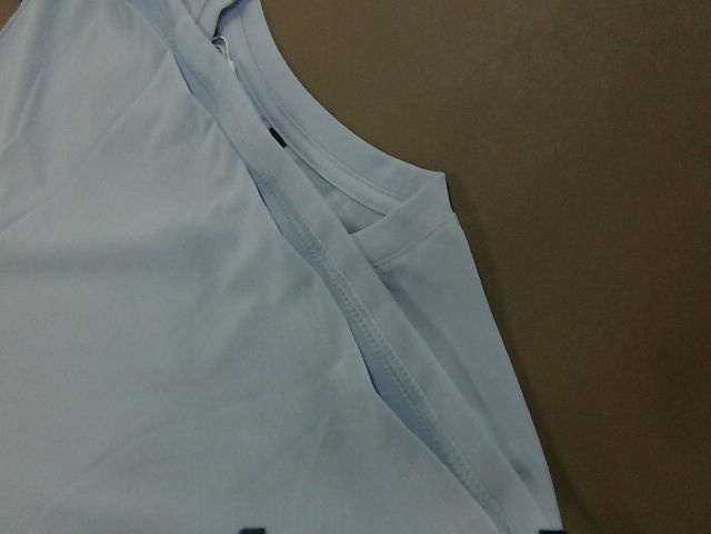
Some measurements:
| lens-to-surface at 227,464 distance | 0.238 meters |
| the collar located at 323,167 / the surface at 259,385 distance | 0.106 meters |
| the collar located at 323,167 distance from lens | 0.243 meters |
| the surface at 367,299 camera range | 0.219 meters |
